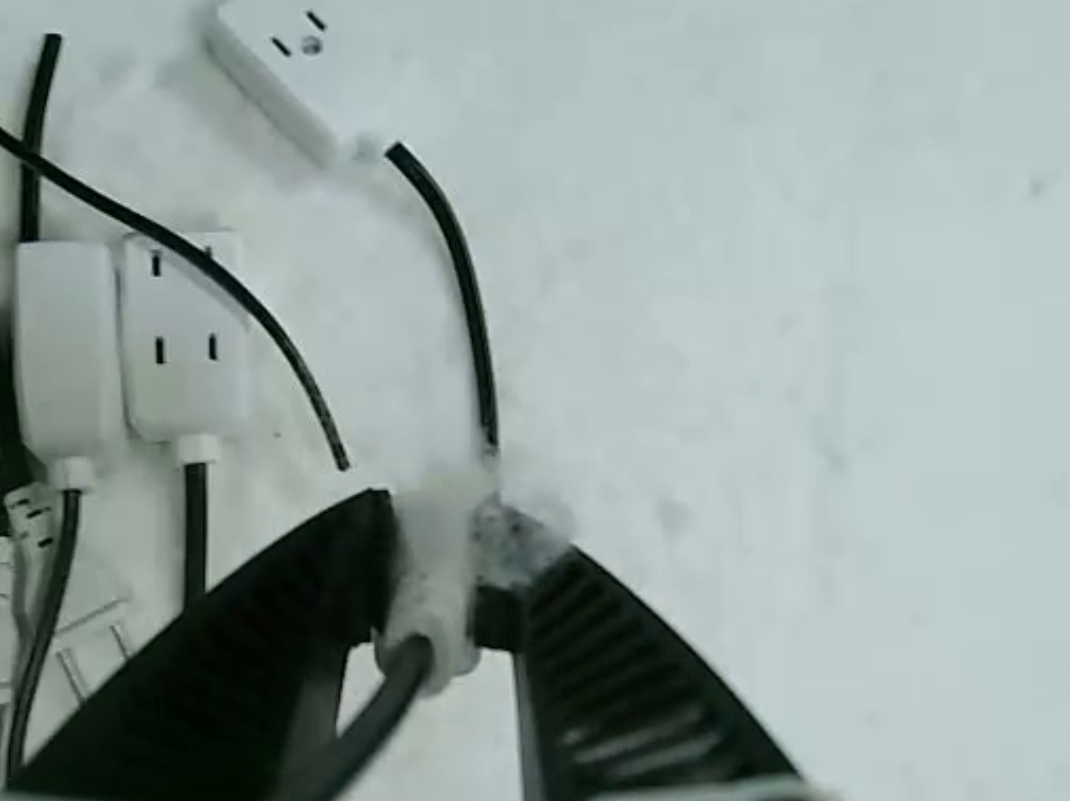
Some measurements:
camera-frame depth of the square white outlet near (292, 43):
9.8 in.
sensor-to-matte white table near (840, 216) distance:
11.1 in.
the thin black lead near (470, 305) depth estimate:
10.1 in.
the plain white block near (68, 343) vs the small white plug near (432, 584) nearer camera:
The small white plug.
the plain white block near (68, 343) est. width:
0.9 in.
